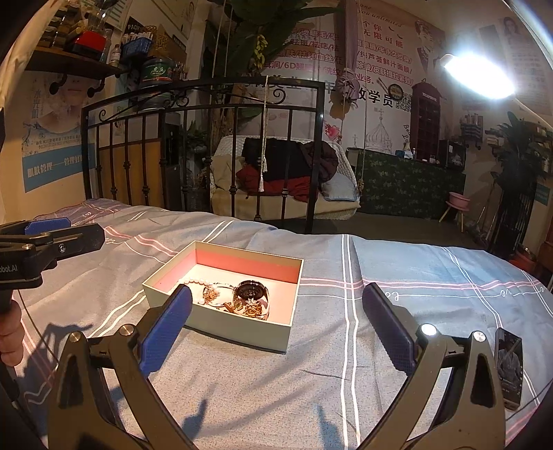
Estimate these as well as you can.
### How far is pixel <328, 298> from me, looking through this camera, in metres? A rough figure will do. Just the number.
0.31

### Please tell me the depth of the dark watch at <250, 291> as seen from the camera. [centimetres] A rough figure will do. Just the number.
29

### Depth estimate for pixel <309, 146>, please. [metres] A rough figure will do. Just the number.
1.69

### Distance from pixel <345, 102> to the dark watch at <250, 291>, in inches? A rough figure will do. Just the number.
103

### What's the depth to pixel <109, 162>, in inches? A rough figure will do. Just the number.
33

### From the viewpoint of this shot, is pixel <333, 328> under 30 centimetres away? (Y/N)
Y

